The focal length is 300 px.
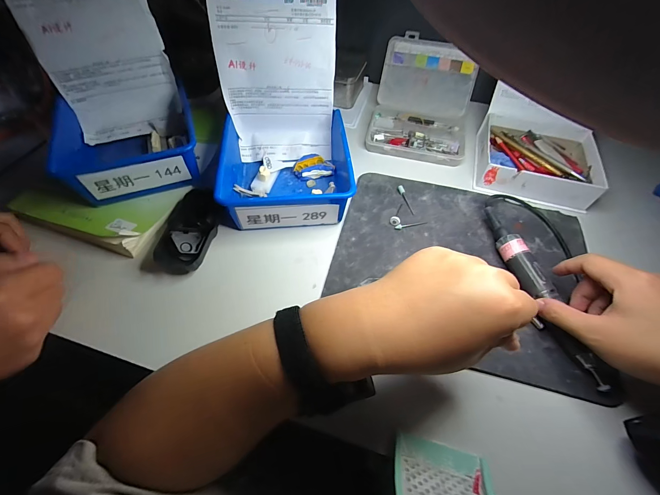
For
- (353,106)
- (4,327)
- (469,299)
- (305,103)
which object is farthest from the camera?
(353,106)

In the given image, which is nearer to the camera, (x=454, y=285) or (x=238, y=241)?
(x=454, y=285)

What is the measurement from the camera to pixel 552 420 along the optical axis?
27.3 centimetres

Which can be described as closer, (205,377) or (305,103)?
(205,377)

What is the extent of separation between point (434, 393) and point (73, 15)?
0.581m

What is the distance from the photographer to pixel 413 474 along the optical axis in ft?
0.762

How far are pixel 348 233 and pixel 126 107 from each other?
36.8cm

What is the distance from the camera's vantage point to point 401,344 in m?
0.184

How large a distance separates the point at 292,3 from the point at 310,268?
0.308 meters

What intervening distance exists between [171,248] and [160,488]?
0.219m

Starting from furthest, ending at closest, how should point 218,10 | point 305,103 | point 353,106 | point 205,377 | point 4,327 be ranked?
point 353,106, point 305,103, point 218,10, point 4,327, point 205,377

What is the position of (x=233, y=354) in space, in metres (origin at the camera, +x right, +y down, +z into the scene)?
(-0.067, 0.074, 0.209)

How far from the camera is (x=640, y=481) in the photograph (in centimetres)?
25.3

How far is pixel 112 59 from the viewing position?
1.280 feet

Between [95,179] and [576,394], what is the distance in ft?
1.805

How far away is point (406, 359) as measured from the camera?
0.185 m

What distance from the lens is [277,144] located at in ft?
1.473

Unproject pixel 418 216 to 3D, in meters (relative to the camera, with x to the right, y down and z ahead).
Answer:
(0.117, -0.041, 0.400)

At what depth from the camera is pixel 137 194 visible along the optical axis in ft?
1.267

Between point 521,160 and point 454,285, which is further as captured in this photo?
point 521,160

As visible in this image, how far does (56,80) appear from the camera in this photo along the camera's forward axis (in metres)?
0.384

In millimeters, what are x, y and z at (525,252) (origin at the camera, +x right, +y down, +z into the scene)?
(220, 6, 338)

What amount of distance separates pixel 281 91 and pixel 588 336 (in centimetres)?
43.4
